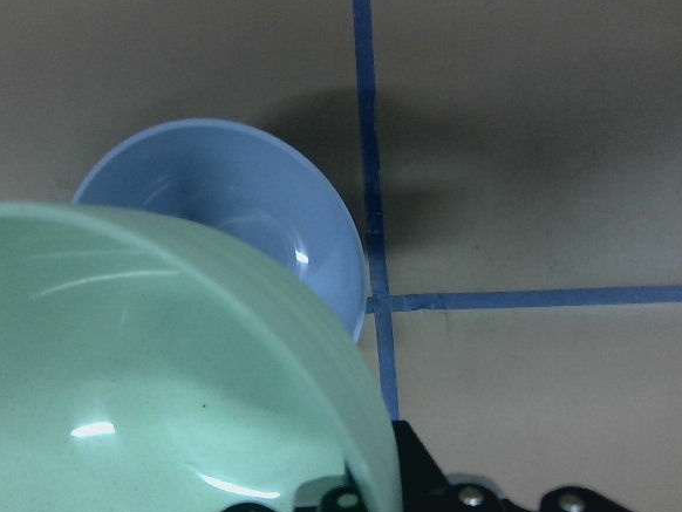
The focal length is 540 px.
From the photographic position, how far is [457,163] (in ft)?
0.95

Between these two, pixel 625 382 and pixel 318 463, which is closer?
pixel 318 463

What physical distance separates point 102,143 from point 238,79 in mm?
87

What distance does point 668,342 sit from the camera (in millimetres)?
297

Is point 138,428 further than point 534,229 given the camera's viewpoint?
No

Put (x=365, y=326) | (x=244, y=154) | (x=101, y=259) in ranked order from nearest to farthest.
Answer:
(x=101, y=259) < (x=244, y=154) < (x=365, y=326)

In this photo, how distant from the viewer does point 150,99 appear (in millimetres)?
301

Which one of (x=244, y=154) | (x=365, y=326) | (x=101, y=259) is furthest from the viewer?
(x=365, y=326)

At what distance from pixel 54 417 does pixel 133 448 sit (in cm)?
2.8

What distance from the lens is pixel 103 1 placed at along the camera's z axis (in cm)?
29.4

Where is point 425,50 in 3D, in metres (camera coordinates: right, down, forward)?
(0.044, -0.107, 0.283)

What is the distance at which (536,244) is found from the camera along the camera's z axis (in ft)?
0.97

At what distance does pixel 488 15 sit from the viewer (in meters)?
0.28

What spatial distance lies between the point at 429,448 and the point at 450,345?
6.5 cm

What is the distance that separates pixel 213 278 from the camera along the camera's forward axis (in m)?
0.14

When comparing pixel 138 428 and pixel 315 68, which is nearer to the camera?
pixel 138 428

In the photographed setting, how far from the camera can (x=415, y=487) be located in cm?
12.0

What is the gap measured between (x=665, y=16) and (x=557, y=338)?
0.17 meters

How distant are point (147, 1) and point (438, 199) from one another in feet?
0.63

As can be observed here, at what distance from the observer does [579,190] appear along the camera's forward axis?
288 mm

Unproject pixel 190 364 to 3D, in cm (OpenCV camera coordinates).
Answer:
(-5.3, 3.8, 19.0)

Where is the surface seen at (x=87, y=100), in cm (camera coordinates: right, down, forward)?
(-14.3, -8.8, 30.4)

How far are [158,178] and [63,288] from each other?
0.11m
